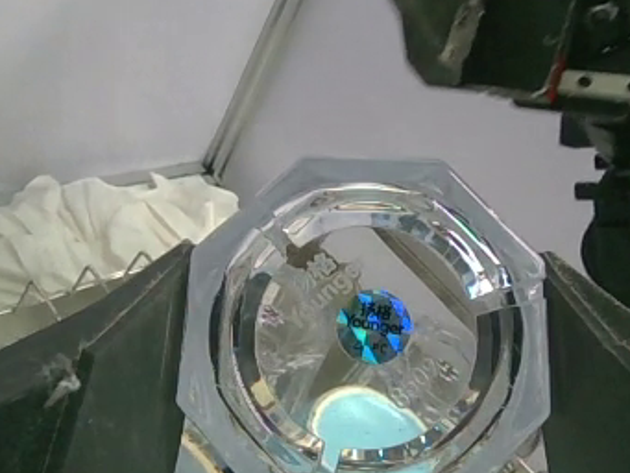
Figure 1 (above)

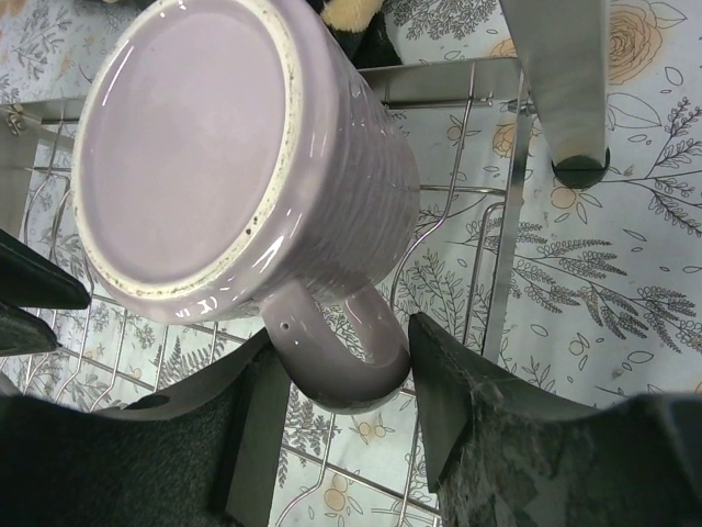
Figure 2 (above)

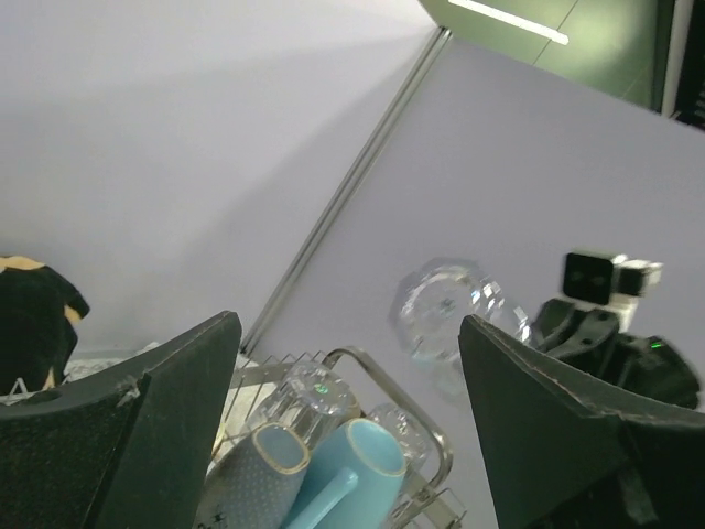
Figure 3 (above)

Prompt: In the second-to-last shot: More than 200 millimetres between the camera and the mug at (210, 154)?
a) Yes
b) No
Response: b)

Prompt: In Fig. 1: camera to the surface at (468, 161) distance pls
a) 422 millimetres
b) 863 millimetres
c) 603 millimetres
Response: b)

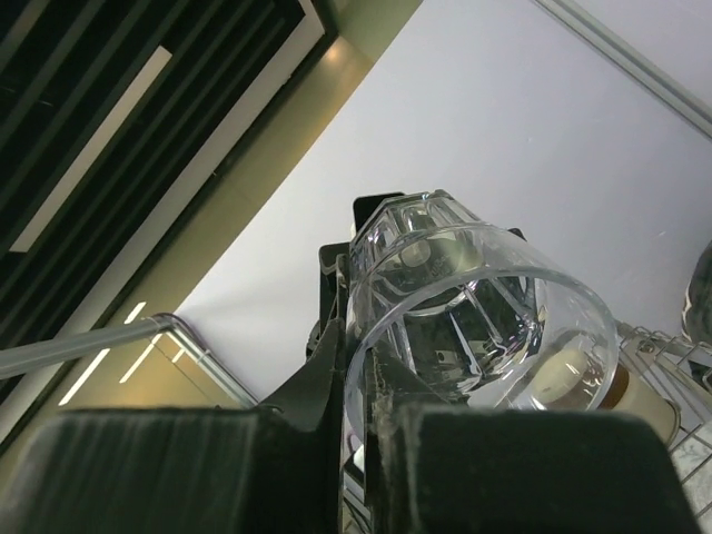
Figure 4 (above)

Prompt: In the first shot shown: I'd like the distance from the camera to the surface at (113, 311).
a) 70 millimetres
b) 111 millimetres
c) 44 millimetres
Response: b)

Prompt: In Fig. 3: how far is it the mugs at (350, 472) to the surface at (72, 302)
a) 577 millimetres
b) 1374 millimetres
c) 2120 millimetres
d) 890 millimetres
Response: a)

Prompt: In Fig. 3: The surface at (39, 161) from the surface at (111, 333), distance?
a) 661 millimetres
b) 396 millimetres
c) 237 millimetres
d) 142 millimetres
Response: b)

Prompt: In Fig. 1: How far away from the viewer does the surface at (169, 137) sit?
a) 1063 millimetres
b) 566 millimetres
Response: a)

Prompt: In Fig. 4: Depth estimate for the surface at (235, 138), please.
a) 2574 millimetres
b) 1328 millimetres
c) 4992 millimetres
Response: a)

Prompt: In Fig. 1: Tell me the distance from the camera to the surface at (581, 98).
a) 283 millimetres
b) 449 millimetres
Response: a)

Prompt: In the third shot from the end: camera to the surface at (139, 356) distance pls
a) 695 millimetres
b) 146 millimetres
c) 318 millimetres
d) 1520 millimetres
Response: c)

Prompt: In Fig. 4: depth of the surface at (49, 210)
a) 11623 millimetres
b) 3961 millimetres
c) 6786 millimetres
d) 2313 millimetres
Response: d)

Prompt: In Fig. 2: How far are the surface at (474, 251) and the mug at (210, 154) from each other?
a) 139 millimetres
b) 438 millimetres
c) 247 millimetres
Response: a)

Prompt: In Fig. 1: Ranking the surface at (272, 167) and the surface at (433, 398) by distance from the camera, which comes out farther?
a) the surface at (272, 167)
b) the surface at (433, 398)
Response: a)

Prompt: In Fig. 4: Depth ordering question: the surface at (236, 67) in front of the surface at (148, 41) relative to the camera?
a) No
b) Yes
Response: a)

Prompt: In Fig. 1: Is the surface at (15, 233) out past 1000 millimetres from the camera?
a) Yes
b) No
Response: b)

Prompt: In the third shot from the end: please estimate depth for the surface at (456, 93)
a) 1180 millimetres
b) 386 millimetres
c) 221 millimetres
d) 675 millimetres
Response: c)

